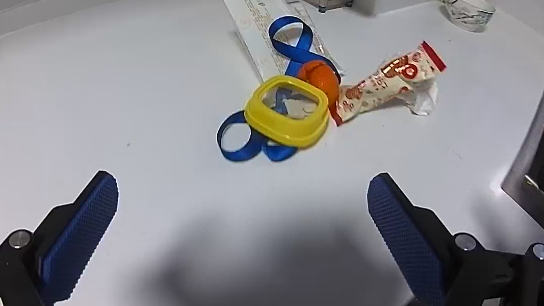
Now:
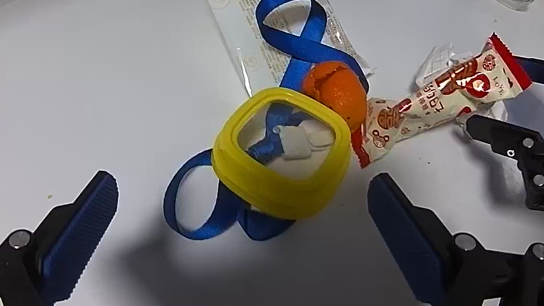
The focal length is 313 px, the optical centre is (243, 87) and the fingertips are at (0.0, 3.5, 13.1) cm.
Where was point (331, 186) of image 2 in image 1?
[319, 131]
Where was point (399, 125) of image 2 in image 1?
[359, 97]
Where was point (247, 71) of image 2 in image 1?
[262, 68]
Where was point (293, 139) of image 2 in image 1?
[293, 107]
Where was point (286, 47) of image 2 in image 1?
[287, 53]
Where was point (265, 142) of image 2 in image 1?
[277, 107]
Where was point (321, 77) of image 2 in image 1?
[310, 69]
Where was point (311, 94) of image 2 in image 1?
[303, 79]
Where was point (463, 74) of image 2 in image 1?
[399, 64]
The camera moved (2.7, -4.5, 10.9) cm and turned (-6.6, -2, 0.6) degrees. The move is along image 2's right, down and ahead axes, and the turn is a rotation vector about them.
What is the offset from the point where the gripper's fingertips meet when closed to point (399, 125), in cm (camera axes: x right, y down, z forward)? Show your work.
Match in image 1: (359, 97)
Lens distortion: noticeable, but triangulation still works here
With the camera's turn undone = (359, 97) rotated by (6.6, 2, -0.6) degrees = (372, 59)
Shift in y = 59 - 125 = -66 px
Pixels from centre = 59 - 87 = -28 px
Depth = (focal length * move down - pixels from centre * move ahead) / shift = (313 * (-4.5) - (-28) * 10.9) / (-66) = (-1408.5 - (-305.2)) / (-66) = -1103.3 / (-66) = 16.7 cm
Right of the camera: about 9.2 cm
Down from the camera: about 2.2 cm
From the fingertips = (right, down, depth) - fingertips = (9.2, 2.2, 16.7) - (0.0, 3.5, 13.1) = (9.2, -1.3, 3.6) cm
Between the fingers? no
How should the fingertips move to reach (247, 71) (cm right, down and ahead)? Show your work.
Match in image 1: (262, 68)
Lens distortion: small
With the camera's turn undone = (262, 68) rotated by (6.6, 2, -0.6) degrees = (273, 31)
Shift in y = 31 - 71 = -40 px
Pixels from centre = 31 - 87 = -56 px
Depth = (focal length * move down - pixels from centre * move ahead) / shift = (313 * (-4.5) - (-56) * 10.9) / (-40) = (-1408.5 - (-610.4)) / (-40) = -798.1 / (-40) = 20.0 cm
Right of the camera = (x - centre x) * depth / focal length = (247 - 243) * 20.0 / 313 = 0.3 cm
Down from the camera = (y - centre y) * depth / focal length = (71 - 87) * 20.0 / 313 = -1.0 cm
From the fingertips = (right, down, depth) - fingertips = (0.3, -1.0, 20.0) - (0.0, 3.5, 13.1) = (0.3, -4.5, 6.9) cm
Between the fingers? no
